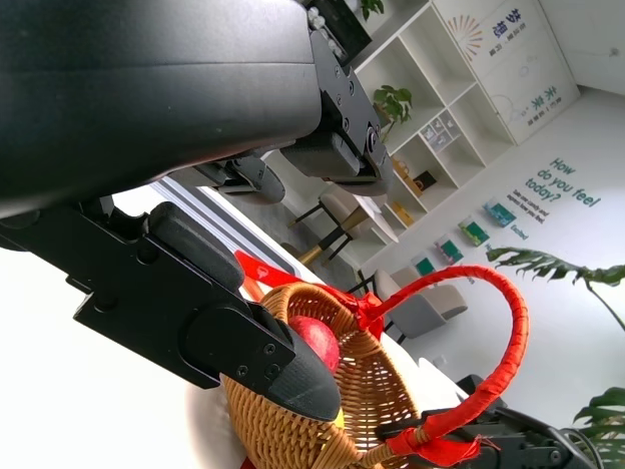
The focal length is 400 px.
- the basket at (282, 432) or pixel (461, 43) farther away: Pixel (461, 43).
